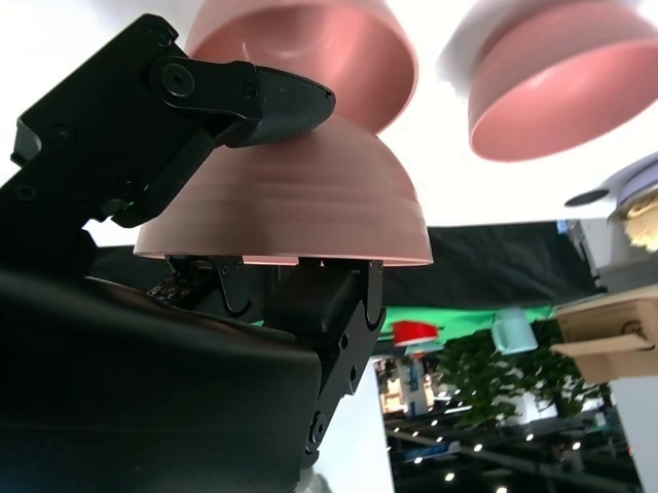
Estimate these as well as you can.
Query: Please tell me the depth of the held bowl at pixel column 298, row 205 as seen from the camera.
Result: 11.1 centimeters
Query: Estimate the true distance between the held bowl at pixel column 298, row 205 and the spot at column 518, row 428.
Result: 533.4 centimeters
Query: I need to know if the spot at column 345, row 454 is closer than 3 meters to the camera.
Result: yep
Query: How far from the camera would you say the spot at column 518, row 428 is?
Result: 455.3 centimeters
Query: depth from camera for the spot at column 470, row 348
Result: 339.4 centimeters
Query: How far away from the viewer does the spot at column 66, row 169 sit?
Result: 6.7 centimeters
